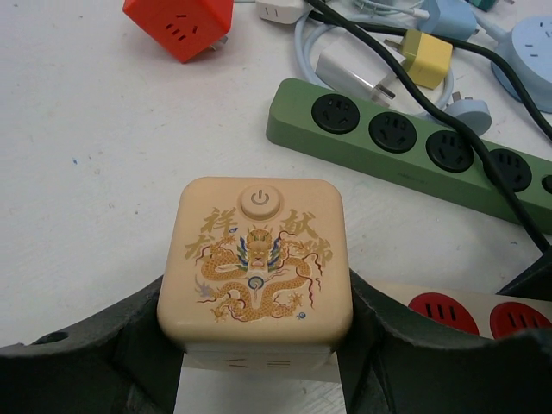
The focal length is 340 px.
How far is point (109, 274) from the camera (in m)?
0.21
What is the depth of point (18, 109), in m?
0.26
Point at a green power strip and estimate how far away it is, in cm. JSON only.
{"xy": [418, 154], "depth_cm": 24.5}
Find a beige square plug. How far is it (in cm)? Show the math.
Position in the image: (255, 297)
Edges: (165, 272), (348, 276)
Size in the image = √((348 - 165)² + (276 - 272)²) = 183 px
Real size ≈ 5.3 cm
Depth = focal length · real size / size in the image = 340 · 5.3 / 183 = 9.8 cm
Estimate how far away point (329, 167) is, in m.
0.26
